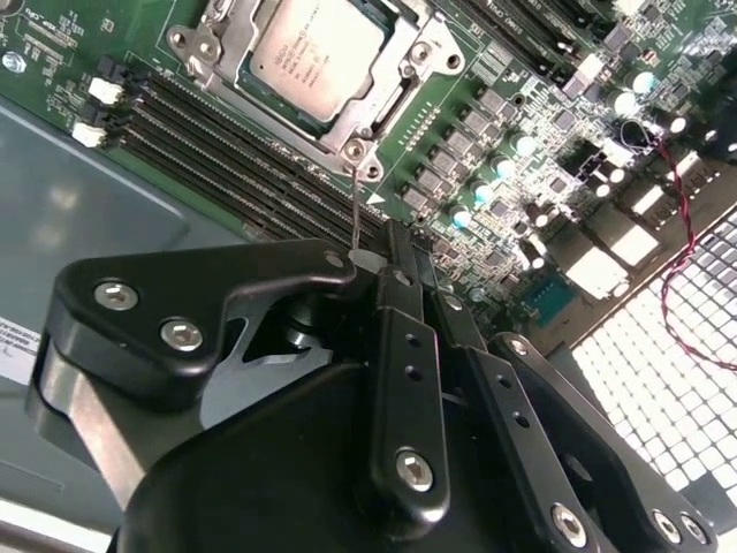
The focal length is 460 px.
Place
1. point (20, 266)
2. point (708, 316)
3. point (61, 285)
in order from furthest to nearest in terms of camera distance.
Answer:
point (20, 266) > point (708, 316) > point (61, 285)

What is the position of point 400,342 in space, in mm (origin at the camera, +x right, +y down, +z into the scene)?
(7, 14, 90)

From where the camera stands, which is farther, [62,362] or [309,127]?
[309,127]

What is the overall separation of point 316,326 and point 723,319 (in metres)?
0.143

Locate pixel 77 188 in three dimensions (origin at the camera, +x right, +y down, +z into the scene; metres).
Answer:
(-0.128, -0.038, 0.199)

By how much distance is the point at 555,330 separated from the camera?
0.727 feet

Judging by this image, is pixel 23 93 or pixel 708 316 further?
pixel 23 93

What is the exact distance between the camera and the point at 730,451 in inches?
5.30

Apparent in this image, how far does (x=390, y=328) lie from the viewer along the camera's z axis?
0.094m

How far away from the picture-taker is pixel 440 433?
0.236 ft

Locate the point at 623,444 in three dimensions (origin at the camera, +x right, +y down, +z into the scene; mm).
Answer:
(54, 36, 96)

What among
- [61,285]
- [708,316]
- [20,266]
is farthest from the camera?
[20,266]

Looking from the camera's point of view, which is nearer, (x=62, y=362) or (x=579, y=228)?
(x=62, y=362)

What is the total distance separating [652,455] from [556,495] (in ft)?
0.365

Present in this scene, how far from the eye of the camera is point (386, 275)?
0.394ft

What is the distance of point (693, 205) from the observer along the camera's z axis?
189mm

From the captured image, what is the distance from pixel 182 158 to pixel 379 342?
154 mm

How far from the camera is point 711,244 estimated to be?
175 mm

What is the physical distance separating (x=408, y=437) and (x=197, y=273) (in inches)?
1.92

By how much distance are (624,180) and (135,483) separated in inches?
8.59

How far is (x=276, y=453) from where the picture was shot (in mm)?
65

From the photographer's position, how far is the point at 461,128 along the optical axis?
0.195 metres

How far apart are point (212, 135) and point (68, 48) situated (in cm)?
6.4
